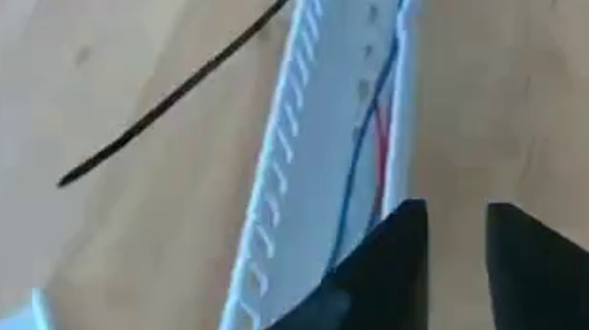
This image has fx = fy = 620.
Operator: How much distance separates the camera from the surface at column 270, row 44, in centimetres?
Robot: That's 34.2 cm.
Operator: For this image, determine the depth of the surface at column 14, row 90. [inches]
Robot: The depth is 14.2 in.
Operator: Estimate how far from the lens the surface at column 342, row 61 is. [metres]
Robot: The surface at column 342, row 61 sits about 0.324 m away.
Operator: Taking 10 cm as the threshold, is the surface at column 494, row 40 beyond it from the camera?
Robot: Yep.
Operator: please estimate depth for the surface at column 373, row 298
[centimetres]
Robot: Looks like 7.0 cm.
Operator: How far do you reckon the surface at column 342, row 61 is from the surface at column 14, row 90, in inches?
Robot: About 7.1 in.
